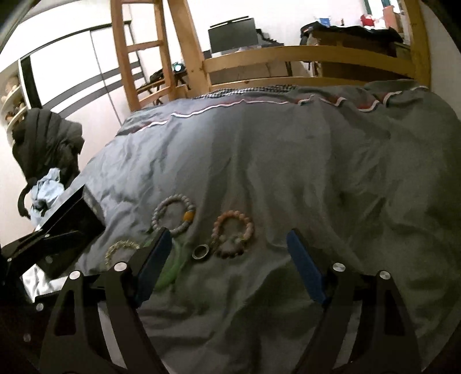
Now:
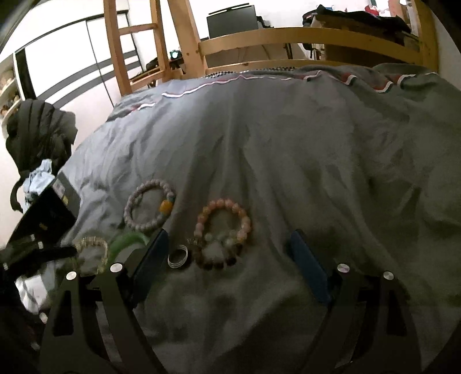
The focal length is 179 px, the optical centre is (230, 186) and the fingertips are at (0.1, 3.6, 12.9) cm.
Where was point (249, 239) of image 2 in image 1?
[252, 237]
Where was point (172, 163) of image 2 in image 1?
[191, 181]
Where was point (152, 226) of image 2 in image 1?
[177, 231]
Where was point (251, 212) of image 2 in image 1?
[253, 219]
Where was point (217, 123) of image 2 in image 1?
[225, 146]
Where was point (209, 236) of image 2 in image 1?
[223, 237]
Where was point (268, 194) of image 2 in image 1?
[265, 207]
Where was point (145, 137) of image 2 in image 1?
[163, 156]
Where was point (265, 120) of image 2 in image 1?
[264, 144]
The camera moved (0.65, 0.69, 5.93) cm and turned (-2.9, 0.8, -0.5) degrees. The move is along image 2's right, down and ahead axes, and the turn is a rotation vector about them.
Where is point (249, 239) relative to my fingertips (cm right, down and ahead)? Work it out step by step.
Same point in image 1: (252, 237)
Lens distortion: too large to triangulate
Depth by eye ≈ 13.0 cm
Right of the camera ≈ 1.4 cm
Down from the camera ≈ 4.0 cm
Offset = (right, down, depth) - fingertips = (1.4, 4.0, 13.0) - (0.1, 3.6, 12.9) = (1.3, 0.4, 0.1) cm
Is that point where the fingertips would close? yes
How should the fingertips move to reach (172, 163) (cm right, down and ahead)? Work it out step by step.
Same point in image 1: (191, 181)
Lens distortion: too large to triangulate
Depth by eye ≈ 21.3 cm
Right of the camera ≈ -7.2 cm
Down from the camera ≈ -2.8 cm
Offset = (right, down, depth) - fingertips = (-7.2, -2.8, 21.3) - (0.1, 3.6, 12.9) = (-7.3, -6.4, 8.4) cm
Is that point where the fingertips would close? no
